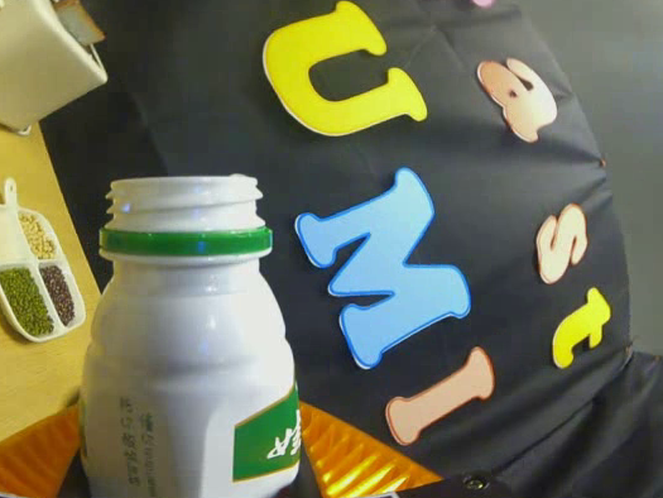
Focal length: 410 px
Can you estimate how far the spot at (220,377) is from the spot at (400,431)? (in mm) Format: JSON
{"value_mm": 820}
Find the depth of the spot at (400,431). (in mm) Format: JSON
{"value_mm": 774}
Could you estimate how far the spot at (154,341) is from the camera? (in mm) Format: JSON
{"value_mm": 74}
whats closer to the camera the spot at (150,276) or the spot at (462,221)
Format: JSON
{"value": "spot at (150,276)"}
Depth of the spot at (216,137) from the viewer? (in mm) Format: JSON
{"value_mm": 693}
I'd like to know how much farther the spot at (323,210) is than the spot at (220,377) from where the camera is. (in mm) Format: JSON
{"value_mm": 657}
